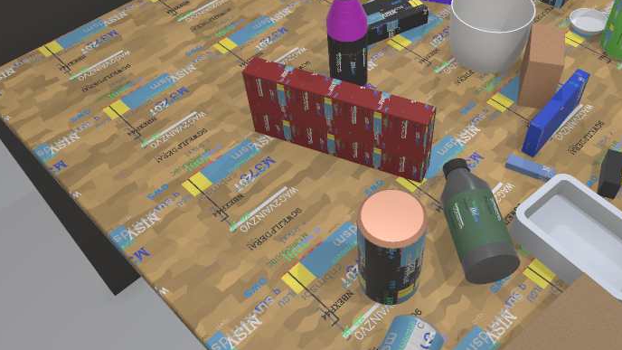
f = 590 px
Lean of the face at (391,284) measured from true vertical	0 deg
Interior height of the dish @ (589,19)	0.9cm
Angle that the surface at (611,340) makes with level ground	0 deg
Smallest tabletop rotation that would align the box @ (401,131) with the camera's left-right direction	25 deg
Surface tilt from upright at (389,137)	0 deg
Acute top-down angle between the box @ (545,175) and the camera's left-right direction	30 deg
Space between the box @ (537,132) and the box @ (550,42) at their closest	0.7cm
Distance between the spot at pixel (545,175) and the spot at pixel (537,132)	5.3cm
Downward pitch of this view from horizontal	51 deg
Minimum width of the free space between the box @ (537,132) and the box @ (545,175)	1.5cm
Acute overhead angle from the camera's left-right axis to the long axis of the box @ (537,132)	47 deg
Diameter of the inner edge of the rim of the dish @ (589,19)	5.6cm
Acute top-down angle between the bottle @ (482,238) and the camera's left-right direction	83 deg
